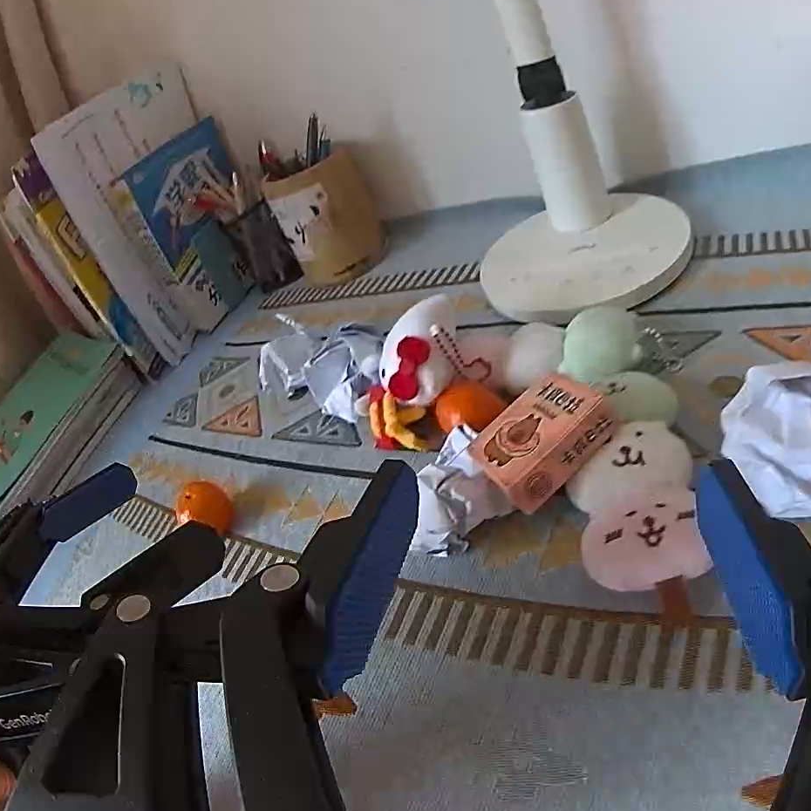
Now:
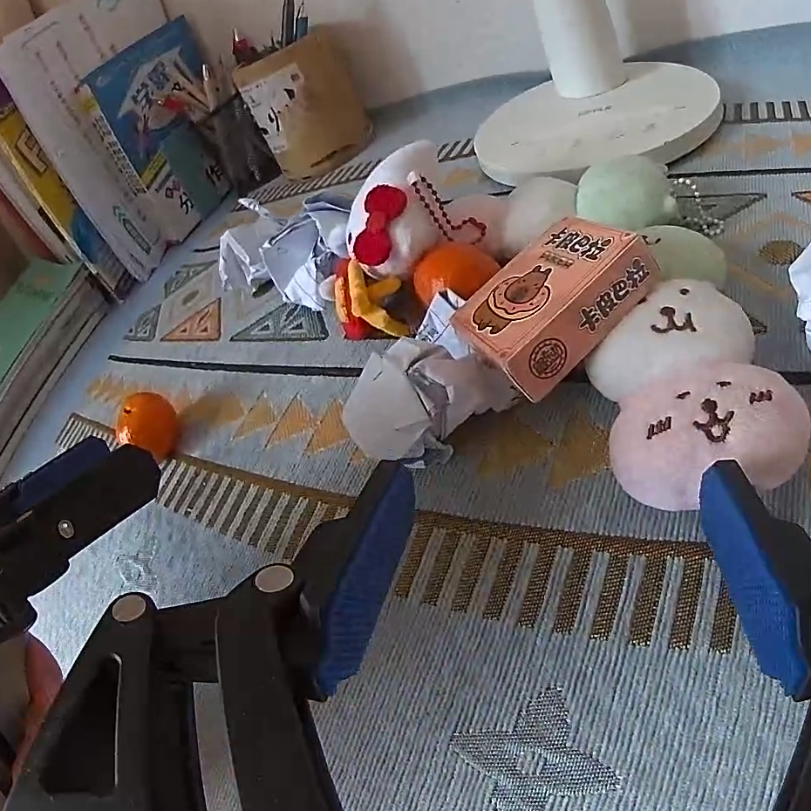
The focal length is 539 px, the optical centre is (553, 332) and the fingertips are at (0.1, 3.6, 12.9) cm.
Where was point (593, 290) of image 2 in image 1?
[571, 437]
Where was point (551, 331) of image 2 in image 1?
[541, 467]
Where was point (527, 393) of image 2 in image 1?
[523, 509]
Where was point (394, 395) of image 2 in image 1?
[427, 507]
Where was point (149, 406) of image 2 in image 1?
[206, 494]
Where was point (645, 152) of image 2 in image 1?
[622, 296]
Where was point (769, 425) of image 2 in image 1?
[690, 535]
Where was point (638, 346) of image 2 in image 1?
[603, 475]
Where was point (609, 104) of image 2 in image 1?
[594, 241]
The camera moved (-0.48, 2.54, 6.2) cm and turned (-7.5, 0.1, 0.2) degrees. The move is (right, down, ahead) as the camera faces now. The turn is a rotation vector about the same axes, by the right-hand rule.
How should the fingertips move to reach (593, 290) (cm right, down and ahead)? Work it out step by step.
Match in image 1: (571, 437)
Lens distortion: small
With the camera's turn undone = (571, 437) rotated by (7.5, -0.1, -0.2) degrees = (570, 365)
Shift in y = 365 − 290 = 75 px
Pixels from centre = 365 − 332 = 33 px
Depth = (focal length × move down − pixels from centre × move ahead) ÷ shift = (539 × 2.54 − 33 × 6.2) ÷ 75 = (1369.06 − 204.6) ÷ 75 = 1164.46 ÷ 75 = 15.5 cm
Right of the camera = (x − centre x) × depth ÷ focal length = (593 − 553) × 15.5 ÷ 539 = 1.2 cm
Down from the camera = (y − centre y) × depth ÷ focal length = (290 − 332) × 15.5 ÷ 539 = -1.2 cm
From the fingertips = (right, down, depth) − fingertips = (1.2, -1.2, 15.5) − (0.1, 3.6, 12.9) = (1.1, -4.8, 2.6) cm
Between the fingers? no
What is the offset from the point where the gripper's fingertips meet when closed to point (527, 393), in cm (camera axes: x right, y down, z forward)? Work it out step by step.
Match in image 1: (523, 509)
Lens distortion: too large to triangulate
Depth ≈ 14.9 cm
Right of the camera = (x − centre x) × depth ÷ focal length = (527 − 553) × 14.9 ÷ 539 = -0.7 cm
Down from the camera = (y − centre y) × depth ÷ focal length = (393 − 332) × 14.9 ÷ 539 = 1.7 cm
From the fingertips = (right, down, depth) − fingertips = (-0.7, 1.7, 14.9) − (0.1, 3.6, 12.9) = (-0.8, -1.9, 2.0) cm
Between the fingers? no
